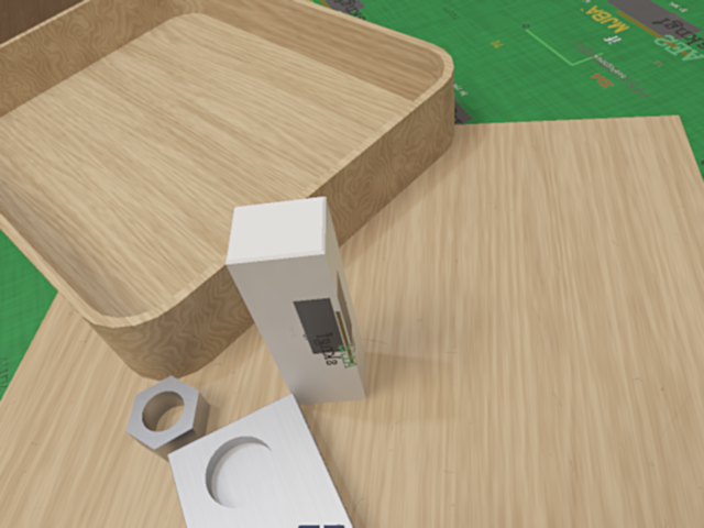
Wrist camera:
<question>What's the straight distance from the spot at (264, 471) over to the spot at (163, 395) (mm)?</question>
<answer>52</answer>
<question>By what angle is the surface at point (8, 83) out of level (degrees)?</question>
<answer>90</answer>
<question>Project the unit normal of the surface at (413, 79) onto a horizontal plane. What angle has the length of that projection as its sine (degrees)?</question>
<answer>90</answer>
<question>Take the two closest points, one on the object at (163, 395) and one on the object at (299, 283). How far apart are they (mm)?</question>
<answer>35</answer>
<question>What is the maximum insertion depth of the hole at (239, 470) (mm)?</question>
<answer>7</answer>
